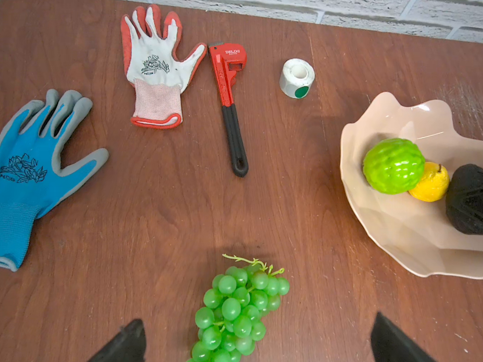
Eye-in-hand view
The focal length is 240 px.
Would the blue glove mostly fit inside a crop of the image's left half?
yes
Would the blue glove get closer to the centre if the camera's view shifted left?
yes
